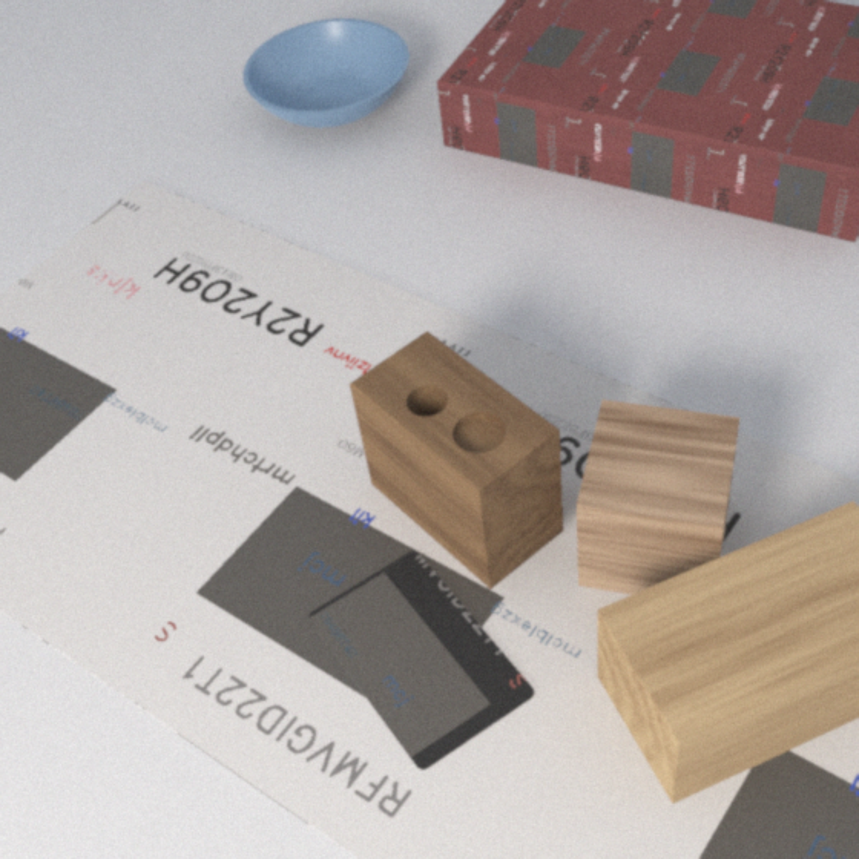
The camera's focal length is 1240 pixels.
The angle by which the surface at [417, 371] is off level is 0 degrees.
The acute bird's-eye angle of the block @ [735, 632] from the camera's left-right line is 23 degrees.
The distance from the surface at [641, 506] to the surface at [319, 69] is 0.421 meters.
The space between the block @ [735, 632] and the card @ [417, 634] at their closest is 0.025 meters.
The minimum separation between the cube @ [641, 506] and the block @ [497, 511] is 0.011 meters.
